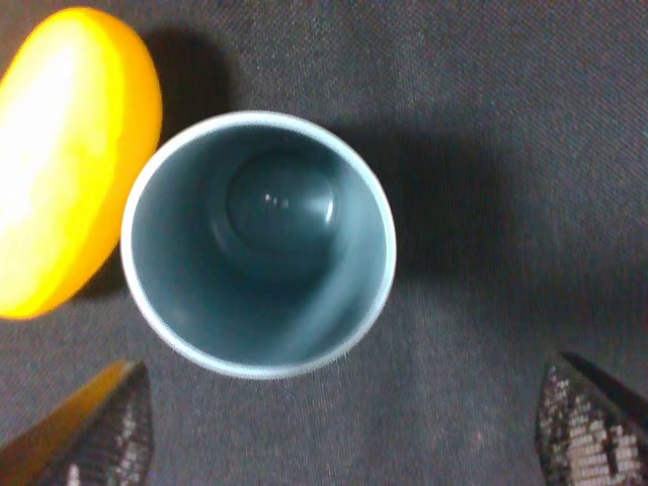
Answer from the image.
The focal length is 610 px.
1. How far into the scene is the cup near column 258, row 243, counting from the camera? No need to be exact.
27 cm.
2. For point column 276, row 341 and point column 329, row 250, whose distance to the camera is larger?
Point column 329, row 250.
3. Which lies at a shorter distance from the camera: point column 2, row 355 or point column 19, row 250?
Point column 19, row 250.
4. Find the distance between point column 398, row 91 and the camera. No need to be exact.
26 cm.
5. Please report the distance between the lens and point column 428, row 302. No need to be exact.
28 cm.
